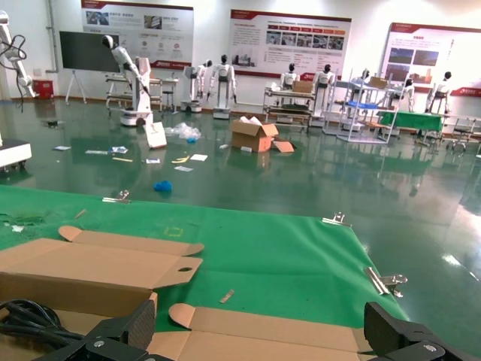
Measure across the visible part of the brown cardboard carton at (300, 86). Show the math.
True span ≈ 38.1 cm
Edge pixels: (293, 86), (312, 86)
Apparent span = 312 − 293 = 19 px
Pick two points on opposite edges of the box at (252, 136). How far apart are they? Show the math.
True span ≈ 59.5 cm
Edge pixels: (232, 134), (271, 139)
Apparent span = √((271 − 232)² + (139 − 134)²) = 39 px
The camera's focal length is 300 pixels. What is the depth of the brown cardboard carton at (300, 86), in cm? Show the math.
Depth = focal length × true span ÷ apparent span = 300 × 38.1 ÷ 19 = 601.6 cm
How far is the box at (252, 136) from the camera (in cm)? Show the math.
Depth = focal length × true span ÷ apparent span = 300 × 59.5 ÷ 39 = 457.7 cm
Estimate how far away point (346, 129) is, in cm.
612.7
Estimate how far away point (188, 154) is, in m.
3.956
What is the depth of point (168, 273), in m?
0.466
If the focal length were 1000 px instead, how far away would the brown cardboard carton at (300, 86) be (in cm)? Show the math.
Depth = focal length × true span ÷ apparent span = 1000 × 38.1 ÷ 19 = 2005.3 cm
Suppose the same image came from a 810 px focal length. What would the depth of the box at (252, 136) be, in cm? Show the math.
Depth = focal length × true span ÷ apparent span = 810 × 59.5 ÷ 39 = 1235.8 cm
